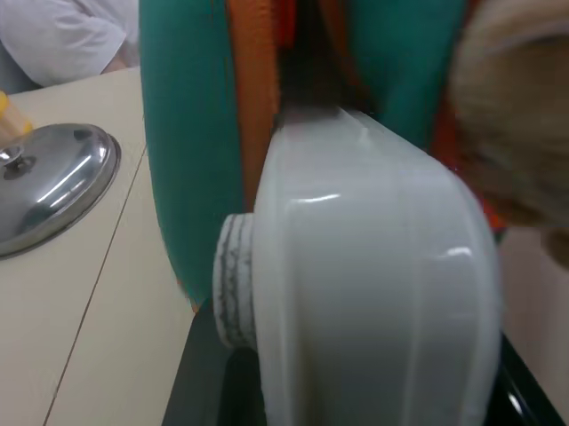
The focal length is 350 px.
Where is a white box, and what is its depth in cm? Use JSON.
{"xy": [373, 267], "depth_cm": 5.8}
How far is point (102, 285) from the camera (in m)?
0.346
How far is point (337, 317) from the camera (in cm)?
5.7
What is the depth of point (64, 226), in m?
0.404
